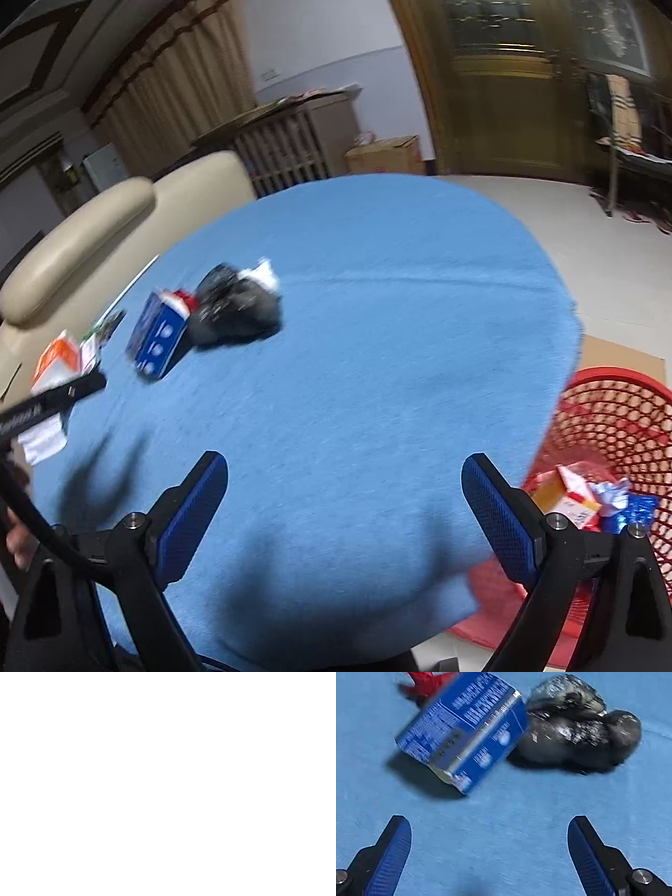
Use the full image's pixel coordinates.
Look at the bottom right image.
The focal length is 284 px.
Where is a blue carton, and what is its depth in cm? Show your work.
Pixel: (463, 731)
Endpoints: (430, 769), (508, 682)
Span in pixels = √((508 - 430)² + (769 - 682)²) = 117 px
True span ≈ 9.0 cm
Depth = focal length × true span / span in pixels = 284 × 9.0 / 117 = 21.8 cm
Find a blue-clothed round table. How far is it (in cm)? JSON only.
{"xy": [534, 823], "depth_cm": 22.1}
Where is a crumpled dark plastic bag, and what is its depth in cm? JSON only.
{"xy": [580, 726], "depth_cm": 23.9}
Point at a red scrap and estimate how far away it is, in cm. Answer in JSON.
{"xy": [426, 678], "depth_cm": 28.7}
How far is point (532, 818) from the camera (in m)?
0.224
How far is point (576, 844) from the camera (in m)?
0.104
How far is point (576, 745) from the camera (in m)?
0.237
